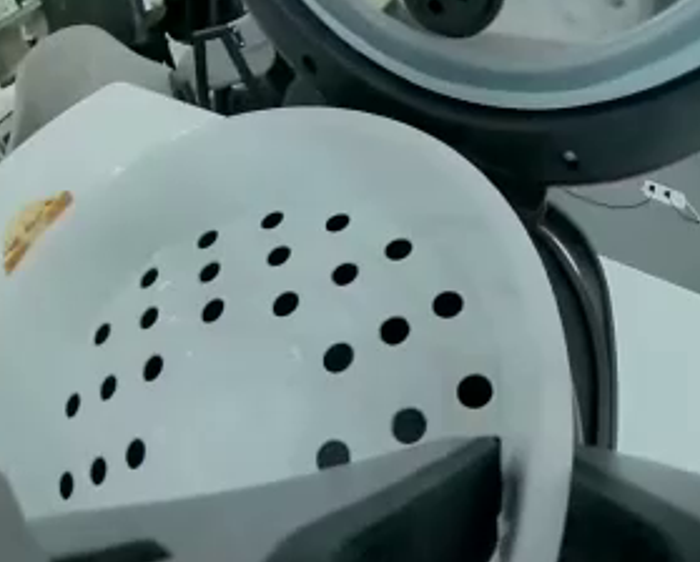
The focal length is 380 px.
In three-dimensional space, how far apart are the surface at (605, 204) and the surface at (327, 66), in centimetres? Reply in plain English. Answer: It comes to 161.0 centimeters.
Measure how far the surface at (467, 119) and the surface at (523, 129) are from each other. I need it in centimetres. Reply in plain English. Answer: Close to 2.5 centimeters.
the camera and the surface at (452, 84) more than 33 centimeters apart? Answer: Nope.
